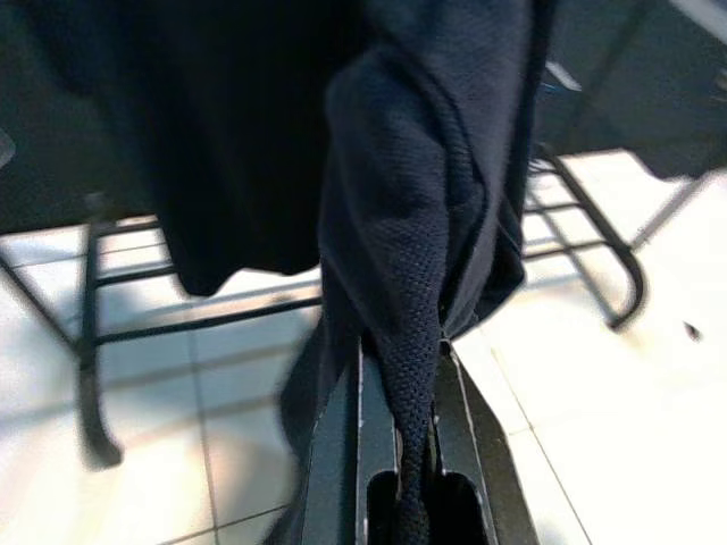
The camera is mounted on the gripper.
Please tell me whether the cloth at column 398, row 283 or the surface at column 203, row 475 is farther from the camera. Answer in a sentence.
Between the cloth at column 398, row 283 and the surface at column 203, row 475, the object deeper in the scene is the surface at column 203, row 475.
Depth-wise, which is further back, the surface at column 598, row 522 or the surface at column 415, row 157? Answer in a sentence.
Between the surface at column 598, row 522 and the surface at column 415, row 157, the object deeper in the scene is the surface at column 598, row 522.
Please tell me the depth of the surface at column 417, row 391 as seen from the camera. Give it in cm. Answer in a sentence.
The z-distance from the camera to the surface at column 417, row 391 is 7.5cm.
